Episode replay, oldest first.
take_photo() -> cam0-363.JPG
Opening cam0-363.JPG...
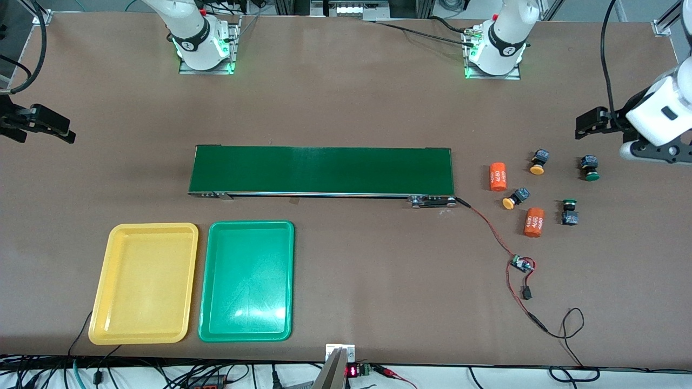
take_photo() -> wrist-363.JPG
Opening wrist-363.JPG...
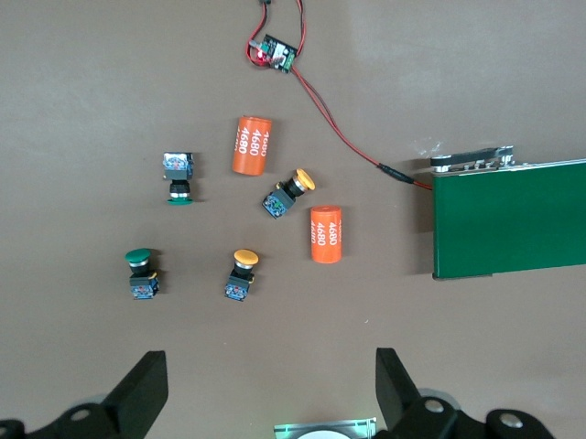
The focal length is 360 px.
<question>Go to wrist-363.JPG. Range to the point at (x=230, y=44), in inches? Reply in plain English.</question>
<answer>Looks like 19.5 inches.</answer>
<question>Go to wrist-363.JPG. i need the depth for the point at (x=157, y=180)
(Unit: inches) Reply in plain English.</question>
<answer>The point at (x=157, y=180) sits about 21.8 inches away.</answer>
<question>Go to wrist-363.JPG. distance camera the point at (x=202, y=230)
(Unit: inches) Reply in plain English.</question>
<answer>Maybe 22.6 inches.</answer>
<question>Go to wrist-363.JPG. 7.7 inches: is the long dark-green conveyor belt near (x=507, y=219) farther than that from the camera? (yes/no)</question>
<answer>Yes</answer>
